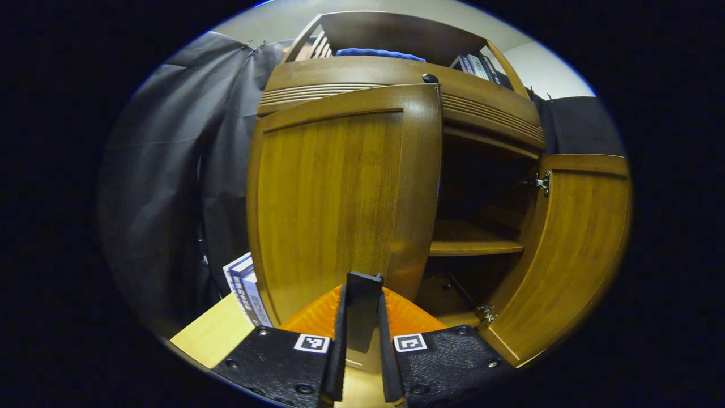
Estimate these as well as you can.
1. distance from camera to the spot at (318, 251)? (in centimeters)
About 19.8 centimeters.
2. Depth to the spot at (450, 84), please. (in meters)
About 0.197 meters.
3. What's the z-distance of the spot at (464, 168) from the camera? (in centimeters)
About 49.6 centimeters.
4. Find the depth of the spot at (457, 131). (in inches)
About 8.6 inches.
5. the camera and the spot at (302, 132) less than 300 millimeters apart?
Yes.
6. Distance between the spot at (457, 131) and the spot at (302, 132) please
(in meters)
About 0.213 meters.
